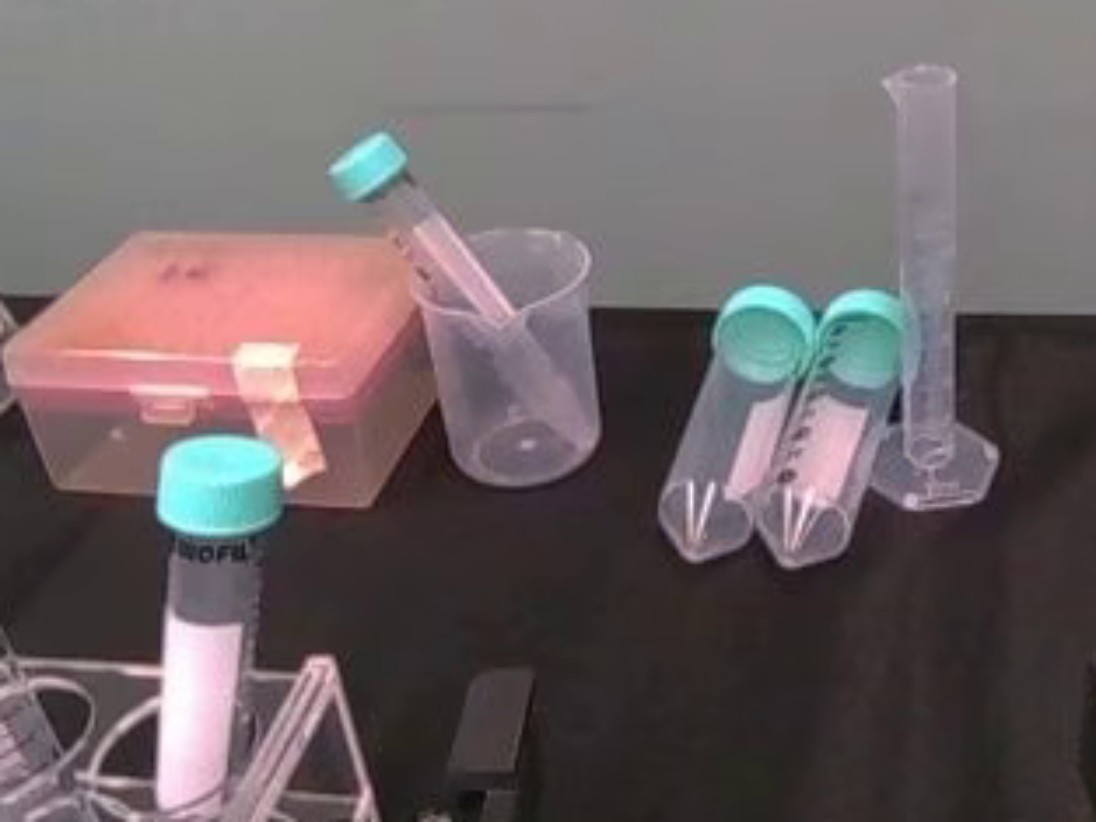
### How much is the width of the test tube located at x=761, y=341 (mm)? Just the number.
31

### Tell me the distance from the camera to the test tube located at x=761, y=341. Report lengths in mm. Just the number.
470

